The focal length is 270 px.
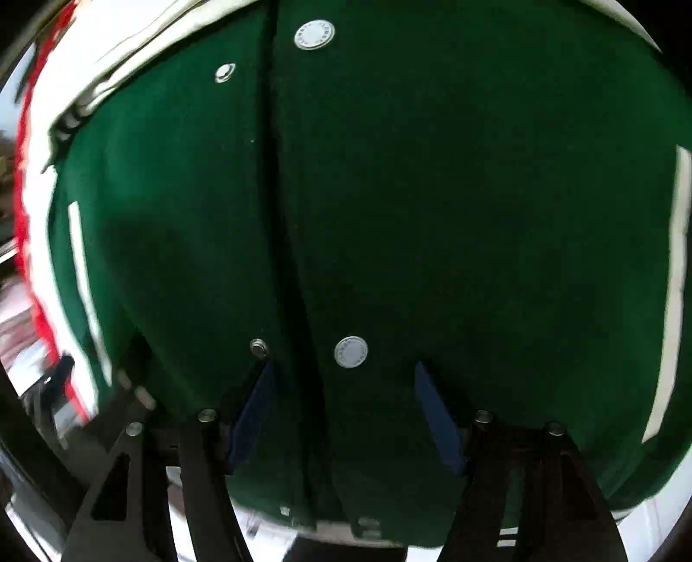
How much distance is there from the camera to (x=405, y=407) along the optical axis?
4.82 inches

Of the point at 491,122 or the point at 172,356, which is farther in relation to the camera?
the point at 172,356

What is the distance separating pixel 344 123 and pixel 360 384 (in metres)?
0.113

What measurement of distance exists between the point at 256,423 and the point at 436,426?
0.226ft

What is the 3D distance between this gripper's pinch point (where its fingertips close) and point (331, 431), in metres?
0.041

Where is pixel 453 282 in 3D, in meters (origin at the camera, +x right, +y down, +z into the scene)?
(0.045, -0.004, 0.101)

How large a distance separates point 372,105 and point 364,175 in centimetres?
2.9

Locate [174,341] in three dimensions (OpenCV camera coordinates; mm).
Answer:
(-94, 28, 127)

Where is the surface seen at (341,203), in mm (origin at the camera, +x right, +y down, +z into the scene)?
(0, -33, 97)

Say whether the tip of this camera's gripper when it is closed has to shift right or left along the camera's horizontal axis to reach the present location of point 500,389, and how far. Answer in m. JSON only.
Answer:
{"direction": "right", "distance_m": 0.081}

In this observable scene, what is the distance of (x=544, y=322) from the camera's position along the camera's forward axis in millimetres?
100

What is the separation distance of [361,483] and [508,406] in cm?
10.7

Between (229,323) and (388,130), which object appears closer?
(388,130)

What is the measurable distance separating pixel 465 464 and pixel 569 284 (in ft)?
0.314

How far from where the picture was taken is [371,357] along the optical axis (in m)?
0.116

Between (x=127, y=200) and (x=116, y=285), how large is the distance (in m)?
0.054

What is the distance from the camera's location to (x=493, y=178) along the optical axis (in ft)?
0.281

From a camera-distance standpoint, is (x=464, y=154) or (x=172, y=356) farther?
(x=172, y=356)

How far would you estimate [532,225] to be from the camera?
89 millimetres

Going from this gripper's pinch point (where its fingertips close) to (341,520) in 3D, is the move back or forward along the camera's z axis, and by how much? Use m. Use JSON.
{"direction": "forward", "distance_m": 0.043}

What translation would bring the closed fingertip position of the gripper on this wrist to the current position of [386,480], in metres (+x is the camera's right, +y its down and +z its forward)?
(0.028, 0.089, 0.014)

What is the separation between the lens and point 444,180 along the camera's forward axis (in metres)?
0.089

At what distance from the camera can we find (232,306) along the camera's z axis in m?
0.114

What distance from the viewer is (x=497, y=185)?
0.283ft

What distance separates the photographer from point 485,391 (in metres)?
0.115
